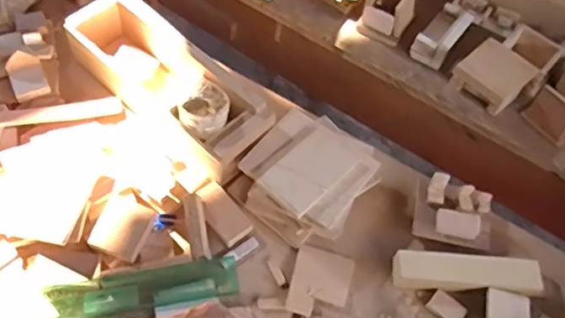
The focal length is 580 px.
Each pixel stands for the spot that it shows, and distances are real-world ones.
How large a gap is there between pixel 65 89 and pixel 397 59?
0.49 metres

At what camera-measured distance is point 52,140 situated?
773mm

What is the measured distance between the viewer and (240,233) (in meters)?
0.73

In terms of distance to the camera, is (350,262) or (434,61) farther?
(434,61)

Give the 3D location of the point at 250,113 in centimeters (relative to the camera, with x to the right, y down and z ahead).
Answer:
(-4.1, -5.8, 74.9)

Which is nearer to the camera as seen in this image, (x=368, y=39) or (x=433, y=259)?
(x=433, y=259)

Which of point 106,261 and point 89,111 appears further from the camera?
point 89,111

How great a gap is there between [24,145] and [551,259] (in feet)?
2.25

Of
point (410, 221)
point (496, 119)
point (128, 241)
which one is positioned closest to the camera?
point (128, 241)

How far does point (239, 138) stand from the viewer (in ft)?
2.41

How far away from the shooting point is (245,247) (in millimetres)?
725

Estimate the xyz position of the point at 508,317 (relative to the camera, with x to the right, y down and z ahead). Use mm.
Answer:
(255, 180, 682)

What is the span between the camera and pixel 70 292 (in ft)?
2.18

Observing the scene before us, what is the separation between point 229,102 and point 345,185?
0.18 m

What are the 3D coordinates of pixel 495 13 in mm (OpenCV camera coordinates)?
(323, -223, 916)

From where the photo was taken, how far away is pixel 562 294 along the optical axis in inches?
28.68

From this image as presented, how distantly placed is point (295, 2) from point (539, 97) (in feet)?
1.26

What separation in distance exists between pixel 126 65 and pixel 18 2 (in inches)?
9.25

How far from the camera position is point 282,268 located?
0.72 metres

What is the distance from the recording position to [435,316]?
0.70 meters

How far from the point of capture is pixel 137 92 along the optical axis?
826mm

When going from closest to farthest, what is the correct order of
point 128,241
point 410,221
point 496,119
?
point 128,241
point 410,221
point 496,119

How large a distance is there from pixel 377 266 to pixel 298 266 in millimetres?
98
